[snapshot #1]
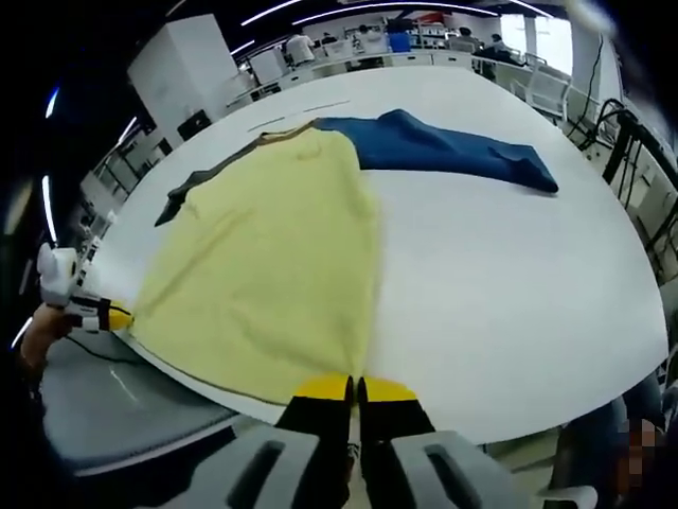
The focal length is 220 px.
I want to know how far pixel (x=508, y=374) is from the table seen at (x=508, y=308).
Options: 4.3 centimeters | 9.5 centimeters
4.3 centimeters
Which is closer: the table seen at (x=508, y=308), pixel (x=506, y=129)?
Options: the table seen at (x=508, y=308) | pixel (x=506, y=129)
the table seen at (x=508, y=308)
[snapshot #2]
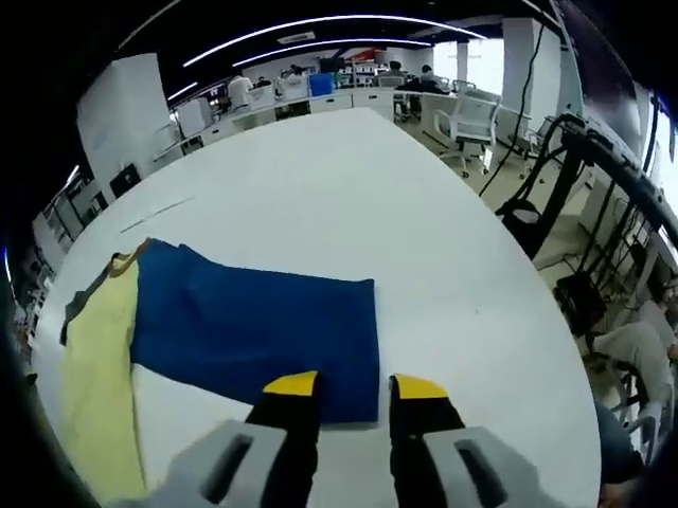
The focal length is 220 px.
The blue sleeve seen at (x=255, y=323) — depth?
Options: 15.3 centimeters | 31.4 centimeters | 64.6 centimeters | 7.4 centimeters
15.3 centimeters
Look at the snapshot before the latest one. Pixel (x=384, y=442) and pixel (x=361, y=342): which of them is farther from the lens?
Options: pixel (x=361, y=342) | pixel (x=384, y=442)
pixel (x=361, y=342)
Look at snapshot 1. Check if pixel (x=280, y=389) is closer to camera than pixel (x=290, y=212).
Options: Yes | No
Yes
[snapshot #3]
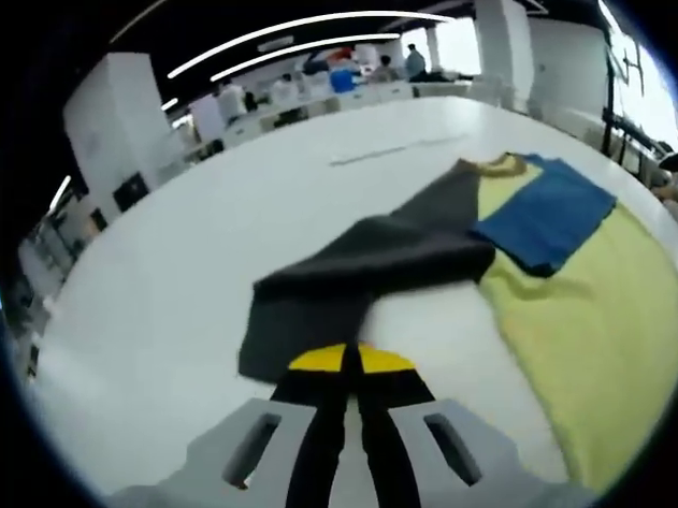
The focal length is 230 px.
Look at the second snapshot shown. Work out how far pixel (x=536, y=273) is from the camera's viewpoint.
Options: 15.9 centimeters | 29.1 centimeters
15.9 centimeters
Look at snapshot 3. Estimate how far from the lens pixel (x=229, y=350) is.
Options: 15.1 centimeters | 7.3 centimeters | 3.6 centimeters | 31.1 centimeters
15.1 centimeters
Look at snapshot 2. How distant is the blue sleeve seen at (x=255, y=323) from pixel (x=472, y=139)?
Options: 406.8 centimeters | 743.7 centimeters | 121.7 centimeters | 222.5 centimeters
222.5 centimeters
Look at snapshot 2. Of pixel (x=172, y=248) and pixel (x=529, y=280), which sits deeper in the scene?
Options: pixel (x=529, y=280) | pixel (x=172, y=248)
pixel (x=172, y=248)
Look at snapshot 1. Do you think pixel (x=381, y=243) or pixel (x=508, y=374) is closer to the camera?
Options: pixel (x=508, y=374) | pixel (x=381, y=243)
pixel (x=508, y=374)
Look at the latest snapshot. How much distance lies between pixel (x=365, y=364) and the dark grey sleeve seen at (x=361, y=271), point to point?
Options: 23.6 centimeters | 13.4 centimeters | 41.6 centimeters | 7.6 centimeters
7.6 centimeters
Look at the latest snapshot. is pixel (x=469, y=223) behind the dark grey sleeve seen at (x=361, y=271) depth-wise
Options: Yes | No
Yes
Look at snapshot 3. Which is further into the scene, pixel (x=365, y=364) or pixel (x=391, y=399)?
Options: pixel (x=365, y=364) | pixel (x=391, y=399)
pixel (x=365, y=364)
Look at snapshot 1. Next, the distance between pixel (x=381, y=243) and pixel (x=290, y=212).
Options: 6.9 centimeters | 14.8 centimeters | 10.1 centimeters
10.1 centimeters
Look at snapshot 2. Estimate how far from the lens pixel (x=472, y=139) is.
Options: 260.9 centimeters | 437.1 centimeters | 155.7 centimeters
155.7 centimeters
